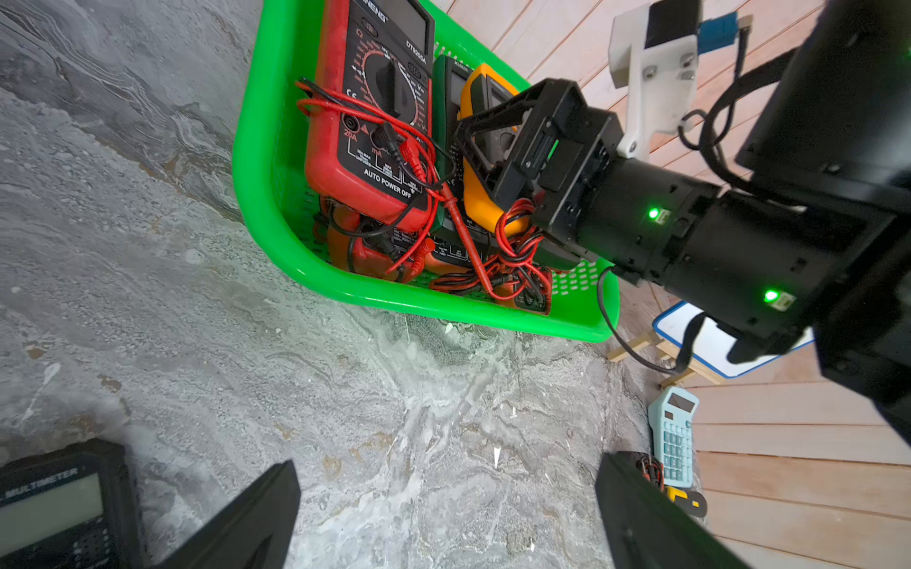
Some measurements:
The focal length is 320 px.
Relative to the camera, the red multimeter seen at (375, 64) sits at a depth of 8.1 inches.
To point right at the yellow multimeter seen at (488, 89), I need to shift 1.3 inches right and 4.2 inches up.
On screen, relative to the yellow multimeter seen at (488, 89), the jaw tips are lower.
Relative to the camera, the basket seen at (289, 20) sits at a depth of 7.6 inches.
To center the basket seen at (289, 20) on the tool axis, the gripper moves 3.8 inches left and 5.4 inches up.
